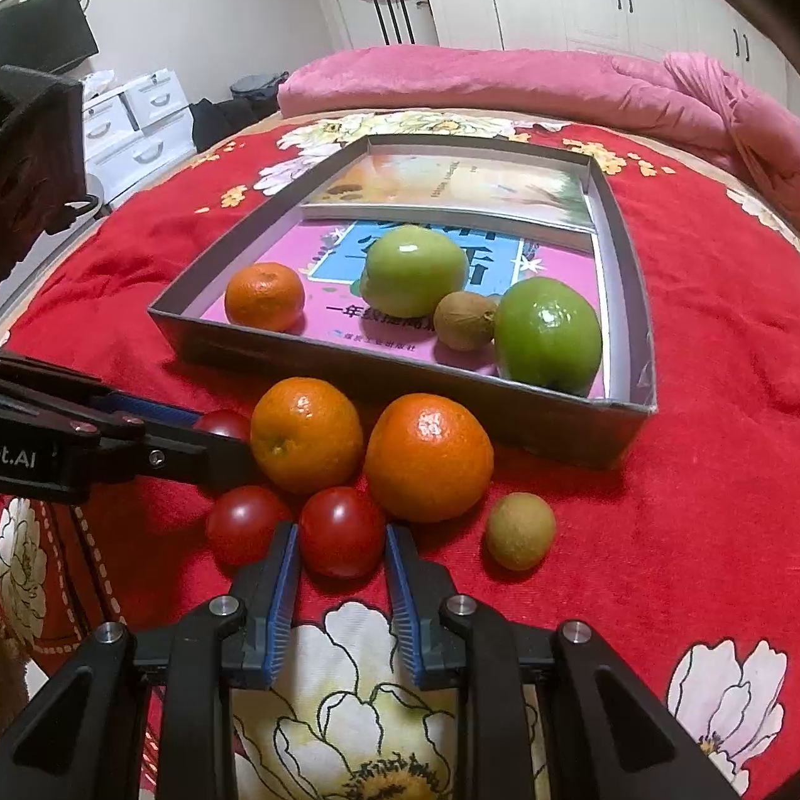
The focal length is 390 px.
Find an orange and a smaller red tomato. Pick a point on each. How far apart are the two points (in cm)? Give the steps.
Orange: at (430, 459), depth ~ 10.8 cm
Smaller red tomato: at (340, 535), depth ~ 11.0 cm
Offset in the image plane ~ 3.4 cm
Depth offset = 11.0 - 10.8 = 0.2 cm
Distance = sqrt(offset in the image plane**2 + depth offset**2) = sqrt(3.4**2 + 0.2**2) = 3.4 cm
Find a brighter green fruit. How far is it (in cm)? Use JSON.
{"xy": [413, 266], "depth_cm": 14.8}
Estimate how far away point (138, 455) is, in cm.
10.3
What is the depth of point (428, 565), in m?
0.095
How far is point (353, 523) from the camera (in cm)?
11.1
